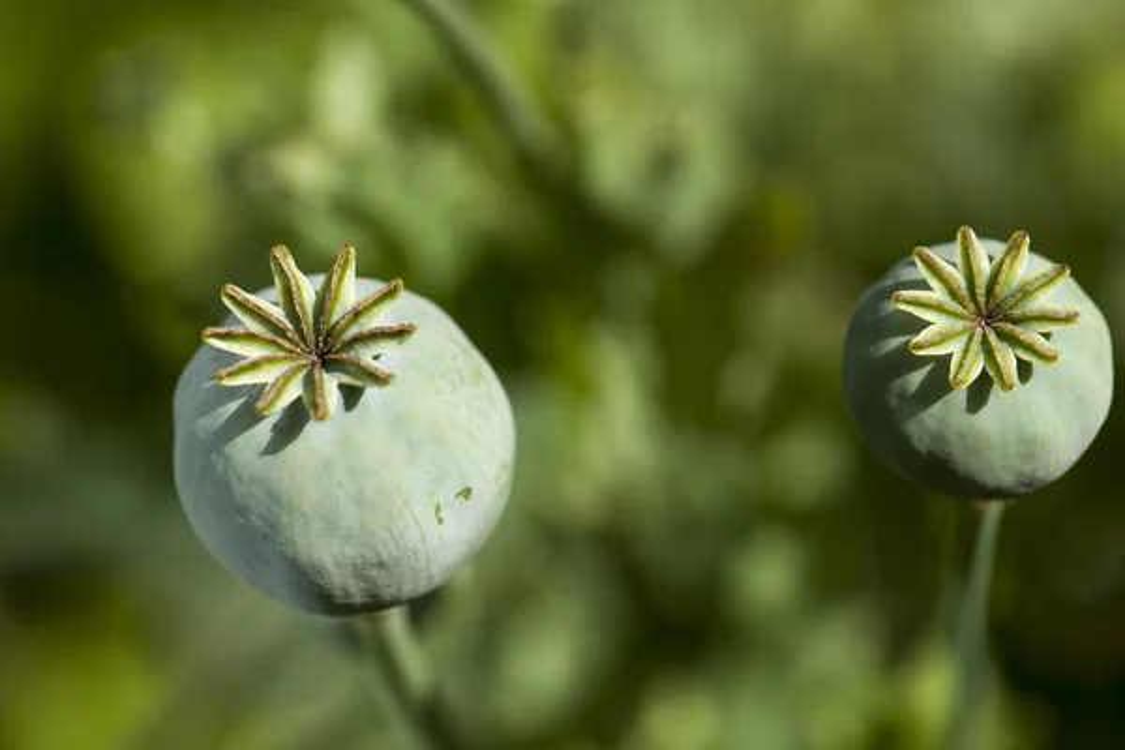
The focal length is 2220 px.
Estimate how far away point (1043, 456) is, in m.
0.257
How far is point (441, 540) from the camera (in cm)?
25.2
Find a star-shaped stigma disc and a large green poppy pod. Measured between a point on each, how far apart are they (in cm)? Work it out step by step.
Star-shaped stigma disc: at (308, 336), depth ≈ 24.4 cm
Large green poppy pod: at (340, 441), depth ≈ 24.2 cm
Offset across the image ≈ 1.2 cm
Depth offset = 24.4 − 24.2 = 0.2 cm
Total distance = √(offset across the image² + depth offset²) = √(1.2² + 0.2²) = 1.2 cm
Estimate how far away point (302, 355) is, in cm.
24.3
